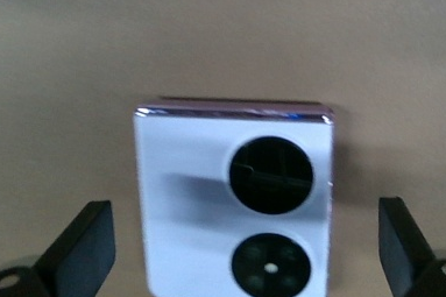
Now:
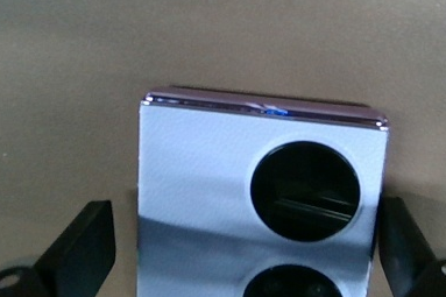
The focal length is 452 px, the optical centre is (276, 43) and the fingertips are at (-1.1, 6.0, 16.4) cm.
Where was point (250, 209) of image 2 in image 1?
[228, 191]
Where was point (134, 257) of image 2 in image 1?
[140, 238]
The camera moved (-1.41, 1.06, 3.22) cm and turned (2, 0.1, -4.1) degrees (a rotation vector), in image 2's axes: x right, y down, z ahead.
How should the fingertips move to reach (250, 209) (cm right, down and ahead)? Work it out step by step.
In image 1: (228, 191)
Lens distortion: small
Without the rotation = (228, 191) rotated by (-2, -0.1, 4.1) degrees = (215, 205)
Disparity in x = 215 - 250 = -35 px
Pixels from centre = 215 - 276 = -61 px
Depth = (focal length * move right - pixels from centre * move ahead) / disparity = (452 * (-1.41) - (-61) * 3.22) / (-35) = (-637.32 - (-196.42)) / (-35) = -440.9 / (-35) = 12.6 cm
Right of the camera = (x - centre x) * depth / focal length = (250 - 276) * 12.6 / 452 = -0.7 cm
Down from the camera = (y - centre y) * depth / focal length = (209 - 43) * 12.6 / 452 = 4.6 cm
From the fingertips = (right, down, depth) - fingertips = (-0.7, 4.6, 12.6) - (-1.1, 6.0, 16.4) = (0.4, -1.4, -3.8) cm
Is that point where the fingertips would close? maybe
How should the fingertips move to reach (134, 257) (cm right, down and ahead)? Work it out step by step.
In image 1: (140, 238)
Lens distortion: small, but the shift is too small to rely on once the turn is undone
Depth by eye ≈ 15.8 cm
Right of the camera = (x - centre x) * depth / focal length = (134 - 276) * 15.8 / 452 = -5.0 cm
Down from the camera = (y - centre y) * depth / focal length = (257 - 43) * 15.8 / 452 = 7.5 cm
From the fingertips = (right, down, depth) - fingertips = (-5.0, 7.5, 15.8) - (-1.1, 6.0, 16.4) = (-3.9, 1.5, -0.6) cm
Is that point where the fingertips would close? maybe
